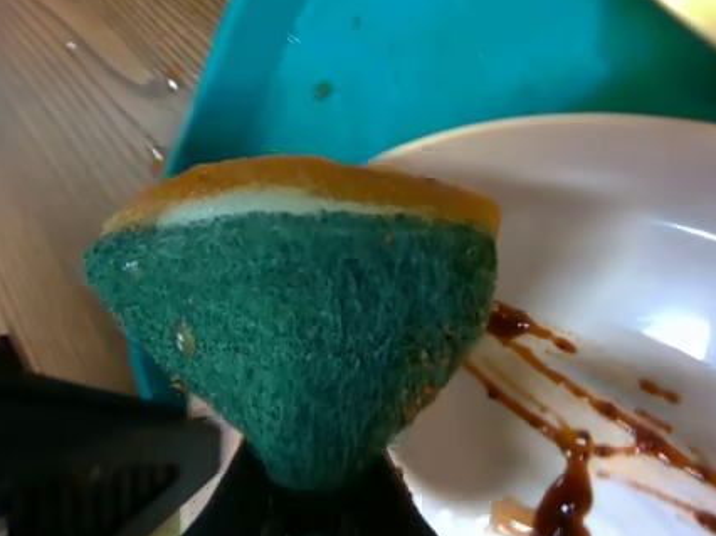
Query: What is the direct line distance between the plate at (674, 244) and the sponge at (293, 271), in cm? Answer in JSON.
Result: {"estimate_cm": 7.3}
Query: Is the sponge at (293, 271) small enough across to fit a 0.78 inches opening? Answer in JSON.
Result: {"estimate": false}
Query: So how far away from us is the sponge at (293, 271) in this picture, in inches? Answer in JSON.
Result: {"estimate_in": 2.7}
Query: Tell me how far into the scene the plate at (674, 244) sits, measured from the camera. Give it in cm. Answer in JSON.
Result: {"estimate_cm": 9.7}
